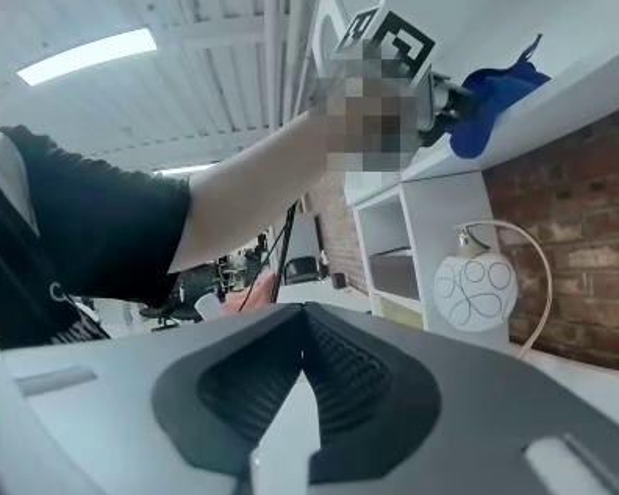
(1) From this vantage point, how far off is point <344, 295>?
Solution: 1748 millimetres
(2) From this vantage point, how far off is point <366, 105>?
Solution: 192 millimetres
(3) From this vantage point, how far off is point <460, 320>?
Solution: 325 millimetres
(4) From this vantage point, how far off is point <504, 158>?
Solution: 385 millimetres
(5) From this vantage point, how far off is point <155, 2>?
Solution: 903 millimetres
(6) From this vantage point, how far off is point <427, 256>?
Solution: 430 millimetres
